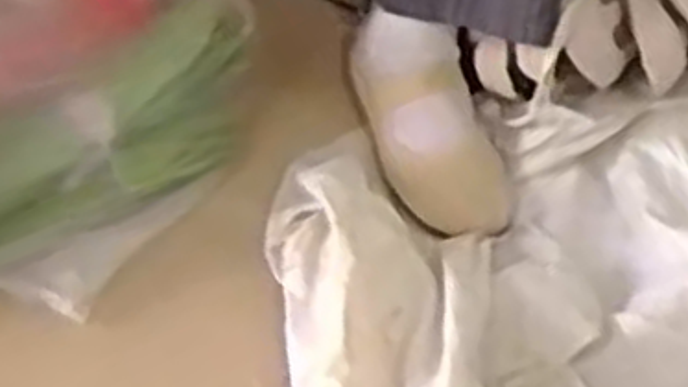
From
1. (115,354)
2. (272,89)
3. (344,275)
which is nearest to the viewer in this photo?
(344,275)

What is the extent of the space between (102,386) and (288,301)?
16.0 centimetres

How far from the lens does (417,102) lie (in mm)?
1097

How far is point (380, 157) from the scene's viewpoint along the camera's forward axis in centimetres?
111.0

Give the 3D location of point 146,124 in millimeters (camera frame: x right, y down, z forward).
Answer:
(-168, -59, 1077)

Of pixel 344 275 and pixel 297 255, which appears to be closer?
pixel 344 275

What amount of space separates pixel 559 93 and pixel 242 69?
0.925 feet

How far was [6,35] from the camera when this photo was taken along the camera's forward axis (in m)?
1.000

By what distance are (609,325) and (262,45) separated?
475 mm

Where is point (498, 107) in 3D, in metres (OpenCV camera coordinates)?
(0.138, -0.076, 1.121)

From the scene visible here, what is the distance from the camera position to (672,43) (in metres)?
1.071

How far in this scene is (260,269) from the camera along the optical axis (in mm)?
1049

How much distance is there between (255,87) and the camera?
114.6 centimetres

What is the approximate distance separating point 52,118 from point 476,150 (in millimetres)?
355

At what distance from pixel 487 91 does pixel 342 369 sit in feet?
1.174

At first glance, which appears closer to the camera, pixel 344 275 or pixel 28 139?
pixel 344 275

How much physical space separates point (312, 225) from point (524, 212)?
0.604 feet

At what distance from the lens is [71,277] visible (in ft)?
3.368

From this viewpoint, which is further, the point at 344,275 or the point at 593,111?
the point at 593,111

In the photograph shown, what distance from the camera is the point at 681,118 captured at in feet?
3.522

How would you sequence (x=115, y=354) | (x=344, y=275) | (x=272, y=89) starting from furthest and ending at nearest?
(x=272, y=89) → (x=115, y=354) → (x=344, y=275)

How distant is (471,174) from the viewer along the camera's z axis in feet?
3.502

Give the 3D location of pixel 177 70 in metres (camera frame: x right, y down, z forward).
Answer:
(-0.143, -0.106, 1.089)
